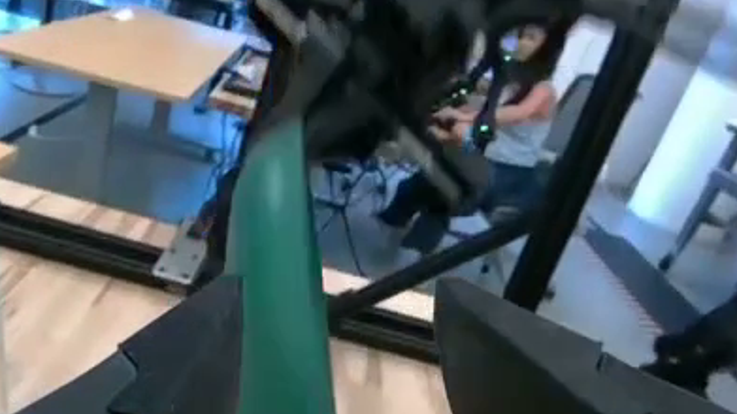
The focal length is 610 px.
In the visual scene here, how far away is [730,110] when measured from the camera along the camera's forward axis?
450.8 cm

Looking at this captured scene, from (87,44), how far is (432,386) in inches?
86.45

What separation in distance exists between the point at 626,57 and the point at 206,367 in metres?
0.669

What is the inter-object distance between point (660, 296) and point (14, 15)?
4792 mm

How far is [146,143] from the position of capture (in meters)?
3.336

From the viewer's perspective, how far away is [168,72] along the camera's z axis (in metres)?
2.302

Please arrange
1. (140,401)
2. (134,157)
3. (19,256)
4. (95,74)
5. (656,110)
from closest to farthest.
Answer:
(140,401) → (19,256) → (95,74) → (134,157) → (656,110)

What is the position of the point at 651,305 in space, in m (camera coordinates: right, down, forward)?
(1.538, 0.547, 3.620)

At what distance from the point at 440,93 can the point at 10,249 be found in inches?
25.05

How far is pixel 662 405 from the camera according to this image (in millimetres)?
67

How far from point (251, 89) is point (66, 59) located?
2.280 ft

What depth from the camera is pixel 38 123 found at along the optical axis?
3.222 metres

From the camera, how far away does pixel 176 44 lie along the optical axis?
2845mm

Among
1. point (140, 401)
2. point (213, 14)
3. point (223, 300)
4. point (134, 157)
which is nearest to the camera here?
point (140, 401)

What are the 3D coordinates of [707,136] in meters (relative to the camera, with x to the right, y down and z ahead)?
(2.345, -0.498, 4.625)

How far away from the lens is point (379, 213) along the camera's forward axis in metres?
3.500

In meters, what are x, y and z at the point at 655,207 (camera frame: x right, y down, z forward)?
(2.114, 0.005, 4.908)

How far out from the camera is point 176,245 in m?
0.819

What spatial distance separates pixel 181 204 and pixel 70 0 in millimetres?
1929

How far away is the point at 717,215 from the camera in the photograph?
4.606 meters

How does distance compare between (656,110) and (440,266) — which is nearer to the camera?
(440,266)

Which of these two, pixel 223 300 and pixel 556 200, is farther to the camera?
pixel 556 200

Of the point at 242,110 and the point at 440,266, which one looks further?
the point at 242,110
